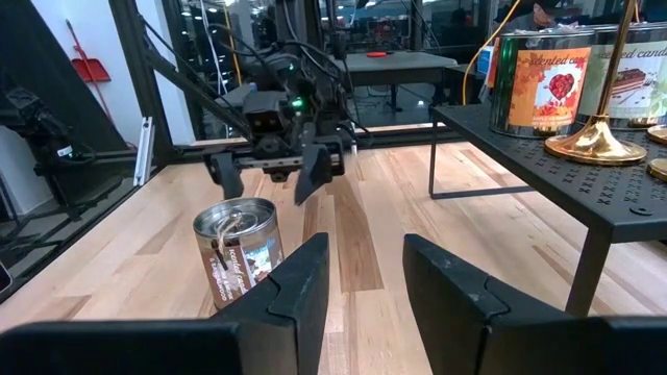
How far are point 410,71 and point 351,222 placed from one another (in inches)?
33.33

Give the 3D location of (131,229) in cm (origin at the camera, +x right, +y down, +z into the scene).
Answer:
(-30.5, 6.1, 50.3)

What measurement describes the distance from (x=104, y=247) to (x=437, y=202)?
482 mm

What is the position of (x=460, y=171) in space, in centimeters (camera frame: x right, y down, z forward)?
(23.2, -3.3, 62.7)

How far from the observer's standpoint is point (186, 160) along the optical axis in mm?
789

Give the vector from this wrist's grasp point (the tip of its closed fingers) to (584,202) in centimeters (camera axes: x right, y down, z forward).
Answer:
(13.3, -1.1, 8.4)

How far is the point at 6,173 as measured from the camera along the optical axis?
2964mm

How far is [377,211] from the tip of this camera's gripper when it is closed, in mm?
398

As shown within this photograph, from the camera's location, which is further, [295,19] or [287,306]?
[295,19]

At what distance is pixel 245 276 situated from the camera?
295 mm

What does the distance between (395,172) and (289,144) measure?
26.8 cm

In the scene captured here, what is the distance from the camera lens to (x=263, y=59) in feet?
1.48

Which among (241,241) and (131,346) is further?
(241,241)

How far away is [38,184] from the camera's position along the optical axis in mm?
3211

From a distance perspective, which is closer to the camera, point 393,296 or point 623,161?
point 623,161

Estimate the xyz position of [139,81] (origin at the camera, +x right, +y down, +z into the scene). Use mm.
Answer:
(-406, -223, 696)

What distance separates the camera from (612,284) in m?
0.33

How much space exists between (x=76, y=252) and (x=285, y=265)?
0.51m

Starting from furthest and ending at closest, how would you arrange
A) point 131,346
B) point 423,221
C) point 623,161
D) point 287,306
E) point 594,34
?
point 423,221 > point 594,34 > point 623,161 > point 287,306 > point 131,346

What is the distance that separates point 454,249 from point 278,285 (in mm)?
372

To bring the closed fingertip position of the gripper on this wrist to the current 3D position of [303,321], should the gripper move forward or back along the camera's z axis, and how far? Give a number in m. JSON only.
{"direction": "back", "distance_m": 0.045}

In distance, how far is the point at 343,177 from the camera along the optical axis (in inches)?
25.24

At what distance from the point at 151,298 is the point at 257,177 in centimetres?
34.5

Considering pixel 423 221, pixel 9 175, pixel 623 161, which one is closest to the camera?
pixel 623 161

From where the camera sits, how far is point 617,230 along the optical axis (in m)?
0.17

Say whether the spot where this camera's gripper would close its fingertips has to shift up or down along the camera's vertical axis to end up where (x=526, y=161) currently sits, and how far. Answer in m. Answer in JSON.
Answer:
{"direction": "up", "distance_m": 0.039}

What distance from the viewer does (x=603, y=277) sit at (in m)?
0.34
